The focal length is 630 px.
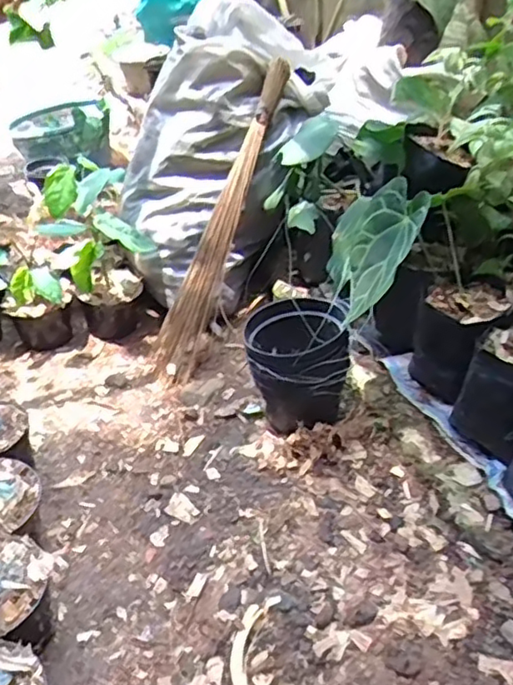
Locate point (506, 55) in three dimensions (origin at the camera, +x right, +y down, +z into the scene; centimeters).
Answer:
(52.6, -60.3, 138.0)

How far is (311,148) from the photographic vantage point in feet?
4.113

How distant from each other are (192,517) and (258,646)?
0.243 meters

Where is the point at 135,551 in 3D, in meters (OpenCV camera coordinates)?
(-0.184, 0.318, 0.943)

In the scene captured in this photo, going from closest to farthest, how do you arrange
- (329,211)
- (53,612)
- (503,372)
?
(53,612) → (503,372) → (329,211)

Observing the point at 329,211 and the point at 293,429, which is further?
the point at 329,211

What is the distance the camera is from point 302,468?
1064 millimetres

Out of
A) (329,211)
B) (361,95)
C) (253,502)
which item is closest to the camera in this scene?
(253,502)

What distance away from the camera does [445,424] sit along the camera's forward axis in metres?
1.059

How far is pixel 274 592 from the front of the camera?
87.7 cm

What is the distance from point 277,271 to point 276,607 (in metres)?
0.889

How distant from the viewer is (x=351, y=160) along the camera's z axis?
4.879ft

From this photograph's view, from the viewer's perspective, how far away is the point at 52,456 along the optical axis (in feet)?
3.562

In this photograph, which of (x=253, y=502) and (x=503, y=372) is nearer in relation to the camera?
(x=503, y=372)

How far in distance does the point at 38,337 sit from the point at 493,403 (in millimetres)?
944

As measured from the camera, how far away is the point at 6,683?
26.19 inches

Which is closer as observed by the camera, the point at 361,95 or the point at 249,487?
the point at 249,487

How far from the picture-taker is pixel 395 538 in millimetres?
946

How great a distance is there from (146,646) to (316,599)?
9.37 inches

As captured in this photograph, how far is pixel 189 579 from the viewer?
905 mm

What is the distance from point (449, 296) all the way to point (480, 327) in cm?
10.6

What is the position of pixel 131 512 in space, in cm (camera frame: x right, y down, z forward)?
(-20.2, 27.5, 100.6)

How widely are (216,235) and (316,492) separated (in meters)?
0.570
